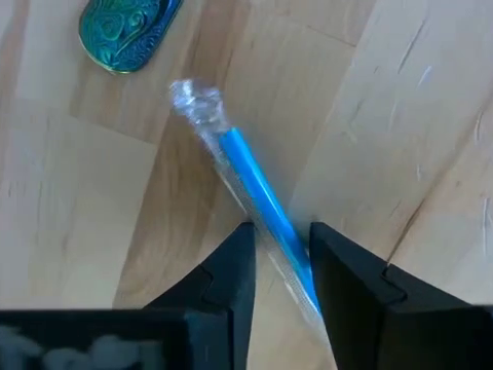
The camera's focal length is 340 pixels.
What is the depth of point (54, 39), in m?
0.090
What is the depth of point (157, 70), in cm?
9.3
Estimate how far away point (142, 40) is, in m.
0.088
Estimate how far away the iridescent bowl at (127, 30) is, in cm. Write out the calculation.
Actual span ≈ 2.2 cm
Opposite edges: (79, 36), (163, 36)
Span in pixels = 163 − 79 = 84 px
Depth = focal length × actual span / span in pixels = 340 × 2.2 / 84 = 8.9 cm
